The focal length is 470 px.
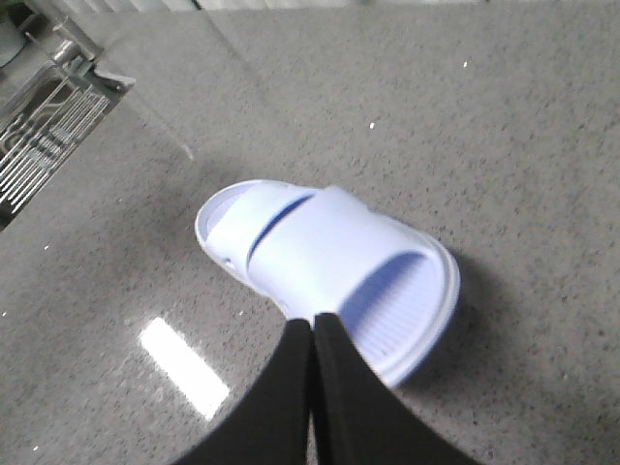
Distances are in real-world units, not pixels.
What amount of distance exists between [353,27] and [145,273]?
1.259ft

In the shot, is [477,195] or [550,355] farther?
[477,195]

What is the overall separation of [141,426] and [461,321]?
27.6 cm

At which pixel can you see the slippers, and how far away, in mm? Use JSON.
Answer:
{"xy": [330, 256], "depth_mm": 279}

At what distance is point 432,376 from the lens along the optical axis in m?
0.304

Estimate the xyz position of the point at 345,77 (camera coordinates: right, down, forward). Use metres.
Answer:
(0.036, -0.165, 0.541)

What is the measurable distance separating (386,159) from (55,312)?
42.2 cm

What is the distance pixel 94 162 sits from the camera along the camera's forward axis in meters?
0.747

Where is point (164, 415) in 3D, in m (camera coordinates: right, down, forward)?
(-0.123, 0.159, 0.394)

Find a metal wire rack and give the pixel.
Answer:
[45,125]

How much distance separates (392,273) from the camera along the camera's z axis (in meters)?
0.271

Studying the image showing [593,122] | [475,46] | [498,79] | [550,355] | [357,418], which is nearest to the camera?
[357,418]

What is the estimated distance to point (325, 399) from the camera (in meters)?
0.080

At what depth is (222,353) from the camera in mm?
401

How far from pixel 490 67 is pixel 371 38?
173 mm

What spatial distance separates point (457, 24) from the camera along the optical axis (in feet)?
1.613

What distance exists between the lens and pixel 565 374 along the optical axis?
26.8 cm

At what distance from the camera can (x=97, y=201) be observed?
669 millimetres

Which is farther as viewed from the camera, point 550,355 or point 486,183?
point 486,183
